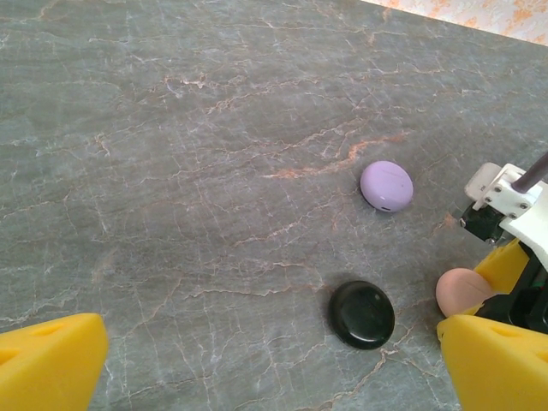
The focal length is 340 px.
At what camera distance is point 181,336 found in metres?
0.220

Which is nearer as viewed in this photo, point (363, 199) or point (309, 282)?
point (309, 282)

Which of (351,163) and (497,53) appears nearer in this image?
(351,163)

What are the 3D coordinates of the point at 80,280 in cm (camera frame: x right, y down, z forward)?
(-12.5, 4.9, 22.0)

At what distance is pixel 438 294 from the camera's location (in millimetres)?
275

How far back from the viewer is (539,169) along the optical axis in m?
0.164

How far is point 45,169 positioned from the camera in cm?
24.9

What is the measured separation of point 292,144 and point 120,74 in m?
0.171

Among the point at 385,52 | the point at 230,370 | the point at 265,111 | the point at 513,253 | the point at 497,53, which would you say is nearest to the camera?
the point at 230,370

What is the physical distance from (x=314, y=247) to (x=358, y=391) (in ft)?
0.352

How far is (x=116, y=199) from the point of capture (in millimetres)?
252

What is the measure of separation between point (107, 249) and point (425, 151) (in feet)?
1.054

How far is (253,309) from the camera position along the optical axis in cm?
23.9

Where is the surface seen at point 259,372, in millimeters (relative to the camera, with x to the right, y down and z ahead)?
(-7, 110, 221)

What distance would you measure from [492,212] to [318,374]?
0.151 m

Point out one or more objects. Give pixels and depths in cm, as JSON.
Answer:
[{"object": "black case", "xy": [361, 314], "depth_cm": 23.7}, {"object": "lavender case", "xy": [385, 185], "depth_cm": 29.7}]

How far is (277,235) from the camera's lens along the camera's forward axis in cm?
27.1

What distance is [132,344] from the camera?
0.211 metres
